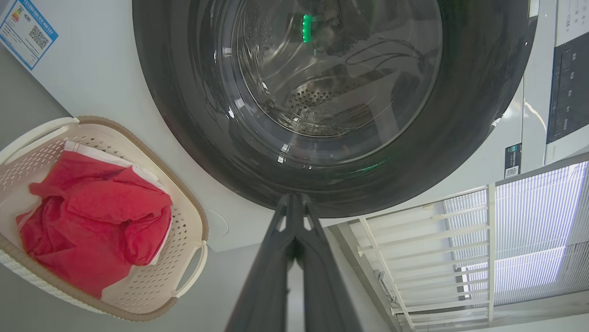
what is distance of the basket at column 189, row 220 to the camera I'd estimate 476mm.
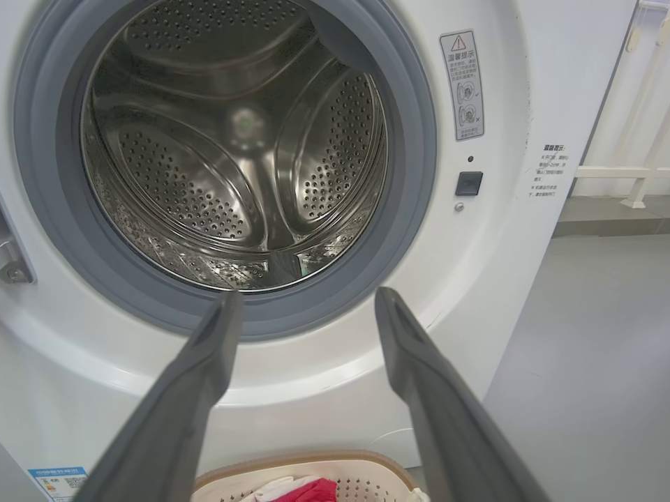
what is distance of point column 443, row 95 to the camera I'd estimate 285mm.
